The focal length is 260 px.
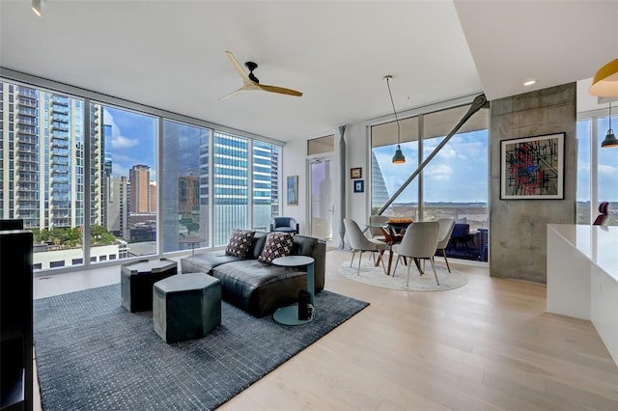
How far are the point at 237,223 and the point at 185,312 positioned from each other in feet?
15.3

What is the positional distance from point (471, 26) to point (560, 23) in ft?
2.34

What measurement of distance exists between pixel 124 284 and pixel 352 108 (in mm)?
4589

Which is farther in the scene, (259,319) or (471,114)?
(471,114)

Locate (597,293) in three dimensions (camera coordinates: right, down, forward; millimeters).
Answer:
(2468, 757, 2211)

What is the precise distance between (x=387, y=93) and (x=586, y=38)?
7.71 feet

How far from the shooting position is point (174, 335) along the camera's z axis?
2.05 m

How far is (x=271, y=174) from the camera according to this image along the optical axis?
24.8 feet

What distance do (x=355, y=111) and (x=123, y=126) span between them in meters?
4.42

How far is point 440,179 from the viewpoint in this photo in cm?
492

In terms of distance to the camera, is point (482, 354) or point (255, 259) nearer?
point (482, 354)

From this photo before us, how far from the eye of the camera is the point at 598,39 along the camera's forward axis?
7.75 ft

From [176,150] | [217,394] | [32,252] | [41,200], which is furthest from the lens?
[176,150]

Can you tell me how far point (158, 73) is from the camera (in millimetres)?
3654

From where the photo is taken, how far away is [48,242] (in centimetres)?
397

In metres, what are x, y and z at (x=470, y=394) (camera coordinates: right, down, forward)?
(0.95, 1.11, 1.52)

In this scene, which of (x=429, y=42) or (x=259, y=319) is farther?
(x=429, y=42)

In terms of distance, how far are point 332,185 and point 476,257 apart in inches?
136

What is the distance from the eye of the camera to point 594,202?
478cm

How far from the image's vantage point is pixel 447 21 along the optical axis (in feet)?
8.40

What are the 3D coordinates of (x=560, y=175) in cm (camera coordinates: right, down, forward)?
(341, -41, 350)

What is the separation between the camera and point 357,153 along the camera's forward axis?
19.8 ft

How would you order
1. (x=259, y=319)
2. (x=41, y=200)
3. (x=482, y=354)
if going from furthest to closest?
(x=41, y=200), (x=259, y=319), (x=482, y=354)
